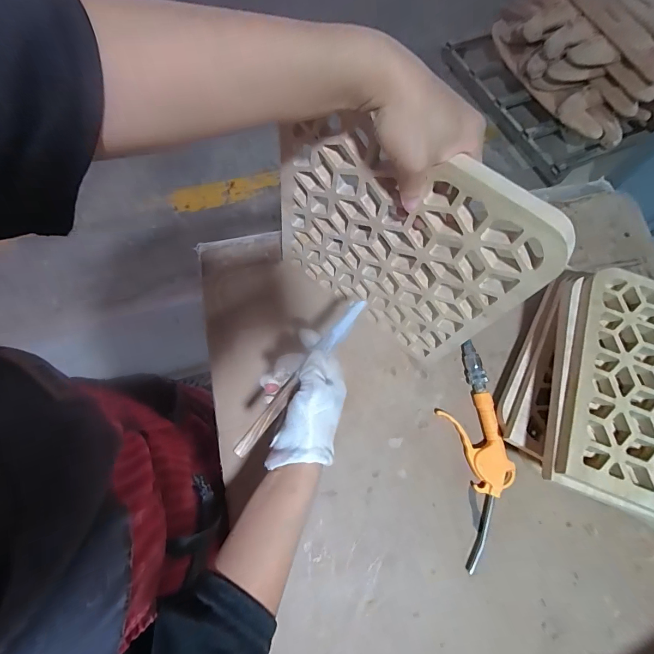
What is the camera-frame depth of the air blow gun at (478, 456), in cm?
46.1
